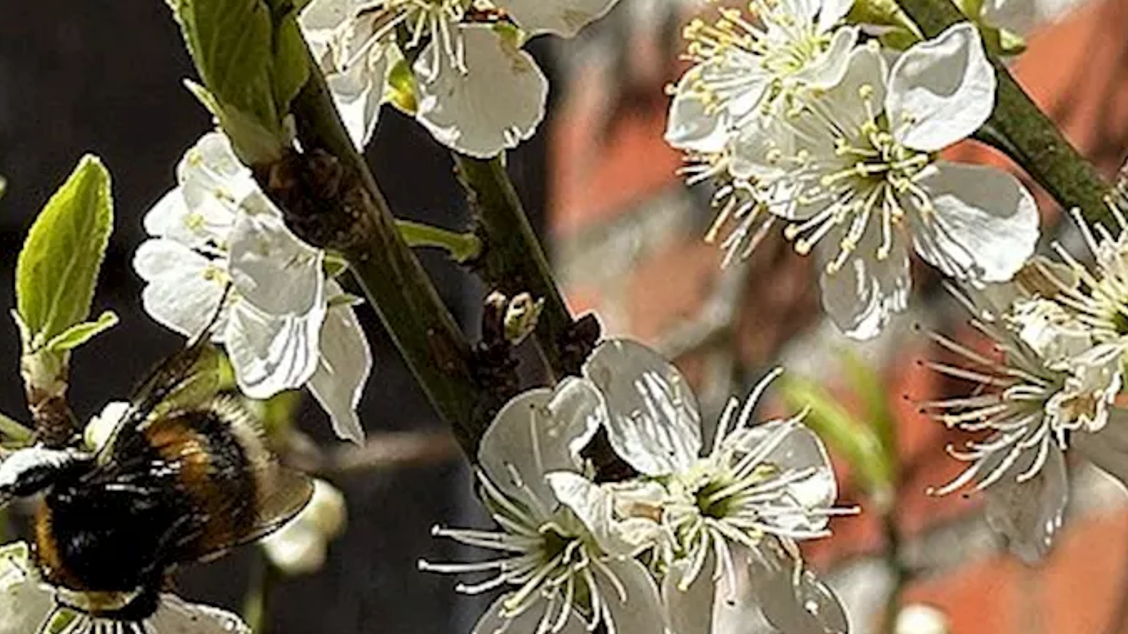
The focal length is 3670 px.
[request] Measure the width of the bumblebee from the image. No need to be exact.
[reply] 1 centimetre
